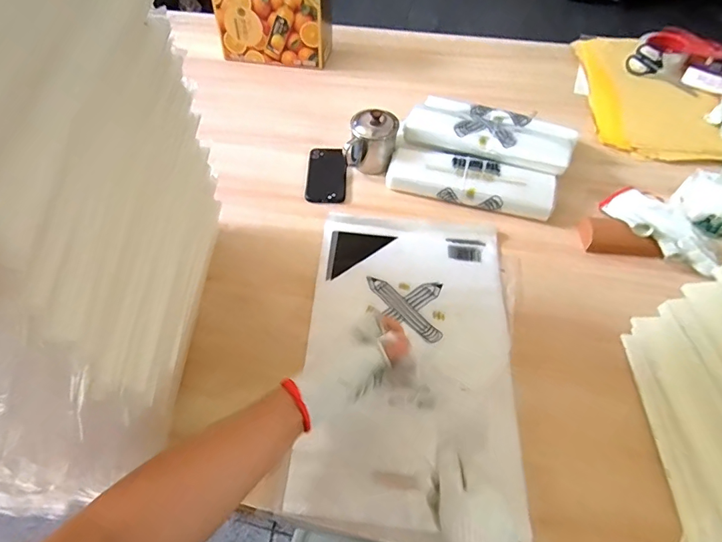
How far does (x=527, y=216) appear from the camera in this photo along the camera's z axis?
78.5cm

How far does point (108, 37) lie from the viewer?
1.085 ft

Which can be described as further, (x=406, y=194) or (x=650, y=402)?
(x=406, y=194)

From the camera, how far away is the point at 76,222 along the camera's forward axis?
265mm

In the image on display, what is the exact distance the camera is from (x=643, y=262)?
0.738 meters

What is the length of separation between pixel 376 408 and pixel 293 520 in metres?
0.162

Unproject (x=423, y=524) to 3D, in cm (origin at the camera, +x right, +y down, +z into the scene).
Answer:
(7.2, 29.7, 51.9)

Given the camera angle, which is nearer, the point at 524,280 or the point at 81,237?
the point at 81,237

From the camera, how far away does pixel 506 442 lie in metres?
0.540

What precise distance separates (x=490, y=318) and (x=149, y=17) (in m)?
0.570

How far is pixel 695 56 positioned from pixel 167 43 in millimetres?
1089

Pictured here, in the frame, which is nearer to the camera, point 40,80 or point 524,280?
point 40,80

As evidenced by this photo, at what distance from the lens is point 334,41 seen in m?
1.114

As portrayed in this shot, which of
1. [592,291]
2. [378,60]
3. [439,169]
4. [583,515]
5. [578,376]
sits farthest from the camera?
[378,60]

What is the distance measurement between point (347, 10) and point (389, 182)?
2.186 meters

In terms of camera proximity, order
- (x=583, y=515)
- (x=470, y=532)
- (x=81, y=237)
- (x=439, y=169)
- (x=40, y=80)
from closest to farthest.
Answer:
1. (x=40, y=80)
2. (x=81, y=237)
3. (x=470, y=532)
4. (x=583, y=515)
5. (x=439, y=169)

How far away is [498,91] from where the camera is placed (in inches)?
41.88

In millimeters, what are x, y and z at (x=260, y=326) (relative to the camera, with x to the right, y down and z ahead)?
(-153, 83, 645)

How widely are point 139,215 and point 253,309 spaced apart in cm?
30.3

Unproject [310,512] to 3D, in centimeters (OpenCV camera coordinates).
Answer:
(-6.1, 28.6, 51.1)

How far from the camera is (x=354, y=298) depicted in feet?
2.263

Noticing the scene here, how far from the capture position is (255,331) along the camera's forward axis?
25.24 inches

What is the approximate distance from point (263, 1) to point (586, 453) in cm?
103.4
